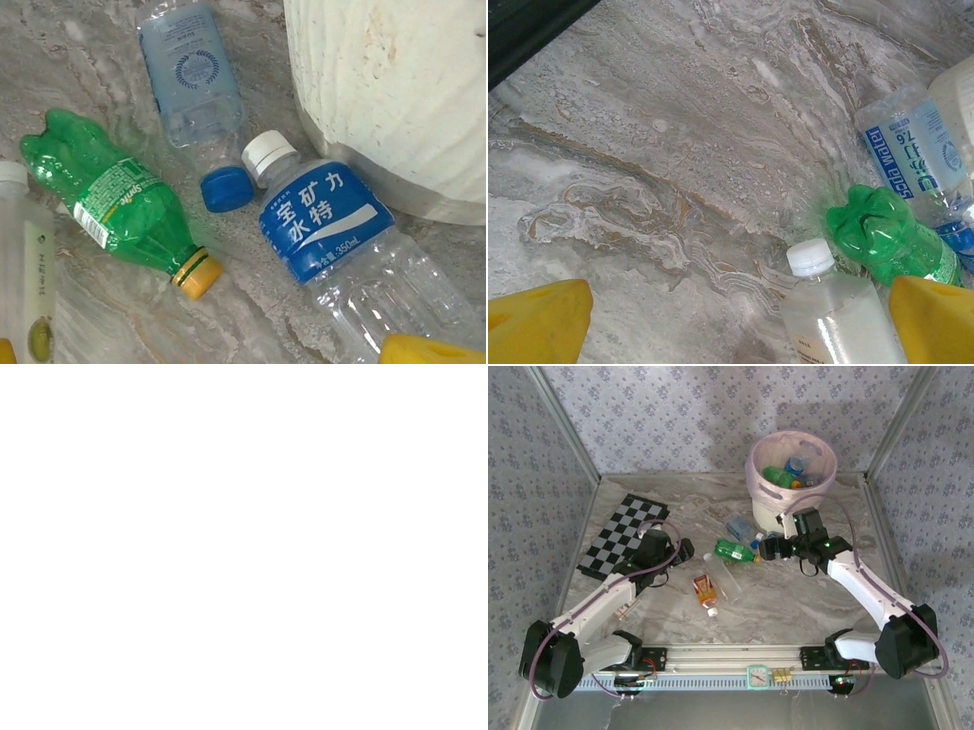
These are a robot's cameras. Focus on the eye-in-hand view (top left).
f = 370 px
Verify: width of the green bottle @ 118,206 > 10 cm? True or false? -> False.
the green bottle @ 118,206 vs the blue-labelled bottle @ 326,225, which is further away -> green bottle
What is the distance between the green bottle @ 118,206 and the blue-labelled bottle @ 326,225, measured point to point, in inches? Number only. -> 4.7
